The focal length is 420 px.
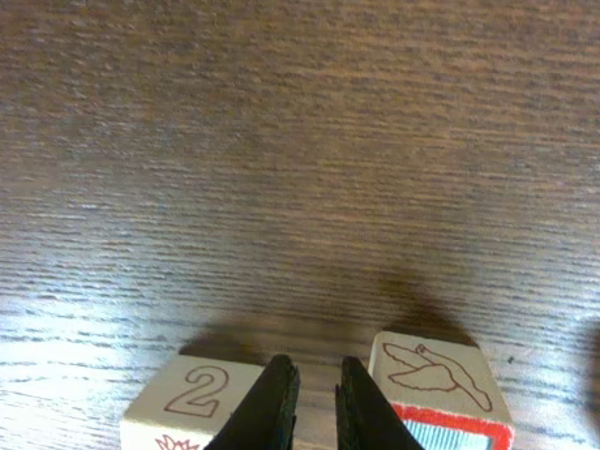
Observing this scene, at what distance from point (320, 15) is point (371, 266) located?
6.4 centimetres

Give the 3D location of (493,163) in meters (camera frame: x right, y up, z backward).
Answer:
(0.047, 0.015, -0.101)

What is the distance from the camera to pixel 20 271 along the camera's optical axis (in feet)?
0.440

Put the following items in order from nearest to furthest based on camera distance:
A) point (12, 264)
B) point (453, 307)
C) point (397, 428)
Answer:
point (397, 428) → point (453, 307) → point (12, 264)

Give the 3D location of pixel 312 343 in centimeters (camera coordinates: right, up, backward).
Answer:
(0.4, -3.4, -12.2)

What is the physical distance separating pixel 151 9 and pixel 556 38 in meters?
0.097

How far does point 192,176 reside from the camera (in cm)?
11.6

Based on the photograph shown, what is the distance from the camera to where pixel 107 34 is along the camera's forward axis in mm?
110

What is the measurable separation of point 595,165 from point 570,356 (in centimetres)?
5.1

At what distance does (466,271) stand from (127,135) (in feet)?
0.321

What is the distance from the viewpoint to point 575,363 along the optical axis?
0.110 m

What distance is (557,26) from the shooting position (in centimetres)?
9.2

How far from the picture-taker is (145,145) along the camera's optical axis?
0.381 ft

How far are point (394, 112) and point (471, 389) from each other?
66 millimetres

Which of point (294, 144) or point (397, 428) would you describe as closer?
point (397, 428)

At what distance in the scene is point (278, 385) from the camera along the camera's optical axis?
0.077 metres

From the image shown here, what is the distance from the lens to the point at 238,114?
0.109 m

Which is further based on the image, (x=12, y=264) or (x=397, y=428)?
(x=12, y=264)

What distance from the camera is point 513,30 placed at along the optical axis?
0.306 feet

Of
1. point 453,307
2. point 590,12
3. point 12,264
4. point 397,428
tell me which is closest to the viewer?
point 397,428

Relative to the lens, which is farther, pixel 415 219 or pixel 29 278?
pixel 29 278

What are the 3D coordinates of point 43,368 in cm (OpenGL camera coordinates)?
(-8.5, -4.8, -14.3)
